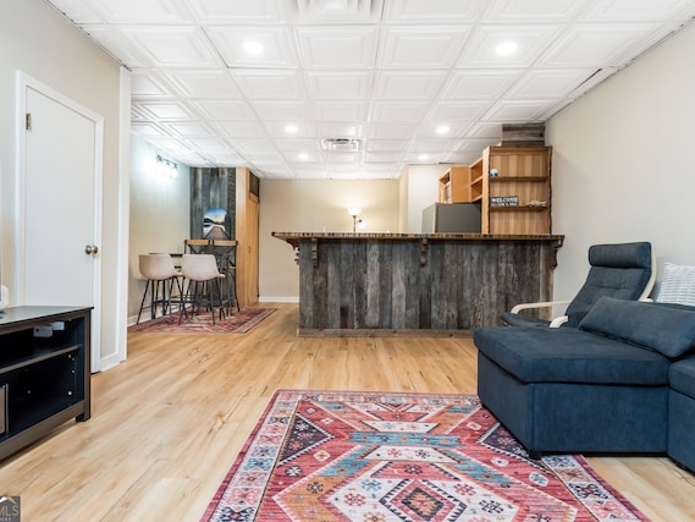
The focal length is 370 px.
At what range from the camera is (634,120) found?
3.11 m

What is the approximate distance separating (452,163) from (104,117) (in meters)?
5.19

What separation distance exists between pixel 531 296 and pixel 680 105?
2.23 metres

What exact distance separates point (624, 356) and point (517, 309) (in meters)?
1.65

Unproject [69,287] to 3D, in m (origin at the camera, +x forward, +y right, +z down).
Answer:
(2.48, -1.94, 0.19)

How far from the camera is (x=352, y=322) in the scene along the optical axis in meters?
4.24

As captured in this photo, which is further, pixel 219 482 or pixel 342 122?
pixel 342 122

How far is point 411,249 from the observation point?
4247 mm

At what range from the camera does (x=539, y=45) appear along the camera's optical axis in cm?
288

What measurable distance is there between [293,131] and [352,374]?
3268mm

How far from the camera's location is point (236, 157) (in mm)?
5940

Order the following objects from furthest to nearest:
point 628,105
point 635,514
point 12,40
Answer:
point 628,105 → point 12,40 → point 635,514

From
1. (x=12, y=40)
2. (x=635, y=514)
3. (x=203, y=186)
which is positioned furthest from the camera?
(x=203, y=186)

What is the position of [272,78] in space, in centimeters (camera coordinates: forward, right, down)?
(336, -69, -168)

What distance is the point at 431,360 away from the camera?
3.30 meters

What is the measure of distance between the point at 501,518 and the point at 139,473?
1402 millimetres

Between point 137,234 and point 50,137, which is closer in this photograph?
point 50,137

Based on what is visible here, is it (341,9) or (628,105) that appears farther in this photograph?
(628,105)

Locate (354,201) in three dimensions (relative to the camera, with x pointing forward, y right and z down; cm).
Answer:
(750, 14, -122)

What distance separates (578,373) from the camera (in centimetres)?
167

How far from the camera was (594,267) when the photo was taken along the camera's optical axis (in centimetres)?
315

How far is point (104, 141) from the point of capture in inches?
112

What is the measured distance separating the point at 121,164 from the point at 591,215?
14.3 feet
